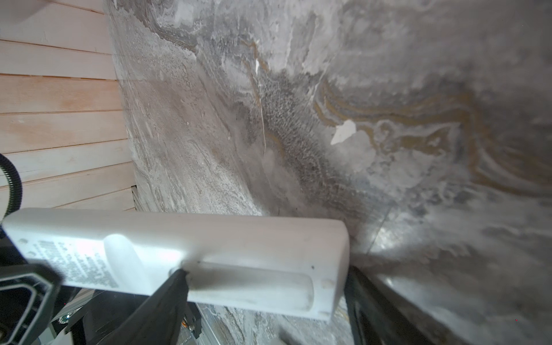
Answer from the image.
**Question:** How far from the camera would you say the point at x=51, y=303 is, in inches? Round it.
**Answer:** Approx. 5 in.

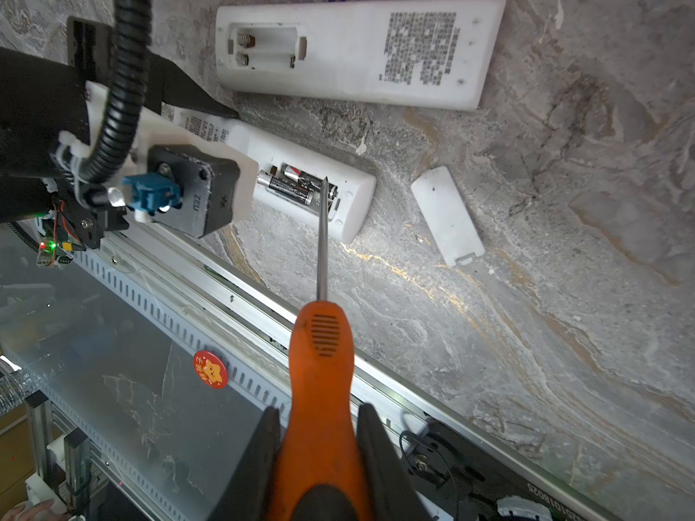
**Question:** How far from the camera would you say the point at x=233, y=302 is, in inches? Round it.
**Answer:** Approx. 12 in.

